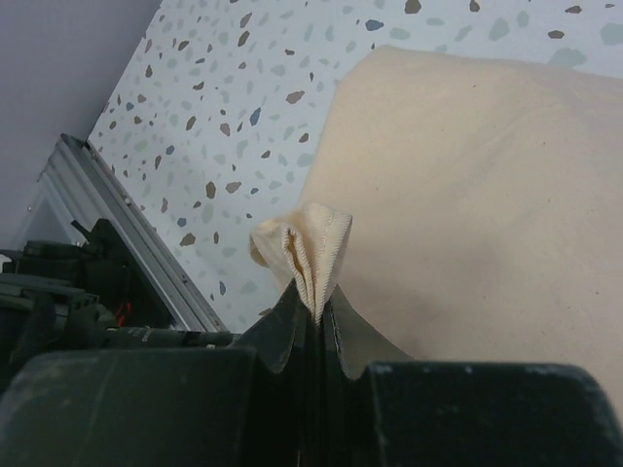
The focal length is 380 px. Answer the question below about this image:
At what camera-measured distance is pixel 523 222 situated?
0.268 m

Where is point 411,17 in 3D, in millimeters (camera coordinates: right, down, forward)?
(84, -204, 347)

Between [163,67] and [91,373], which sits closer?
[91,373]

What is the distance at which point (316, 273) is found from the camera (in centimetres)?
11.4

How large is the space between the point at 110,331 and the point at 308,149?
0.248 meters

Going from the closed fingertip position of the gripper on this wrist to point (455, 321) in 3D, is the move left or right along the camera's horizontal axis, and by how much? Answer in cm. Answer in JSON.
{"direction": "right", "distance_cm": 9.6}

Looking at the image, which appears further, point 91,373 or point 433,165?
point 433,165

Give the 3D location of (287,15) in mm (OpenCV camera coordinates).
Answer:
(-35, -247, 418)

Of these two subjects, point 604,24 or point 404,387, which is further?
point 604,24

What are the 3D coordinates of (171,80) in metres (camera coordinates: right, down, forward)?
(-0.195, -0.211, 0.503)

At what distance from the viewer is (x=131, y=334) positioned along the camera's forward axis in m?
0.214

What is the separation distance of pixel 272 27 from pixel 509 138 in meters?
0.293

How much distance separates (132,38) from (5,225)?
0.384 metres

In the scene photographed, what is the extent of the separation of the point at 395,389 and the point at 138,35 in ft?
2.189

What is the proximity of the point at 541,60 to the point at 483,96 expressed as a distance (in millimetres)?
52

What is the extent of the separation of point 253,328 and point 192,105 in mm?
452

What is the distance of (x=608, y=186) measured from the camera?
0.249 meters

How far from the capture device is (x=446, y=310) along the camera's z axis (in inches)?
10.68

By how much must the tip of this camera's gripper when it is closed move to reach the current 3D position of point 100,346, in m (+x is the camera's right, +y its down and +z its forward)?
(-0.119, 0.041, 0.060)

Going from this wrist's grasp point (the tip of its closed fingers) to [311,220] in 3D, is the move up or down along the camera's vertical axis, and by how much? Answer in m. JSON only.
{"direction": "up", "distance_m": 0.024}

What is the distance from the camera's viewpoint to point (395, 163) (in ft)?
1.031

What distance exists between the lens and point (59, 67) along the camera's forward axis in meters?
0.547

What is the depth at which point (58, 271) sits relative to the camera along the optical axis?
39.0cm

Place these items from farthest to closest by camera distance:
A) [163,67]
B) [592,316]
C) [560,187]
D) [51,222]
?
[51,222] → [163,67] → [560,187] → [592,316]

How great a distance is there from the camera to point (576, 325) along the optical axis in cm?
24.1

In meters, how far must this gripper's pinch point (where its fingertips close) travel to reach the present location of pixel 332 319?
0.052

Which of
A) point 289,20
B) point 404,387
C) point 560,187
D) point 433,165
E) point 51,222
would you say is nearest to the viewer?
point 404,387
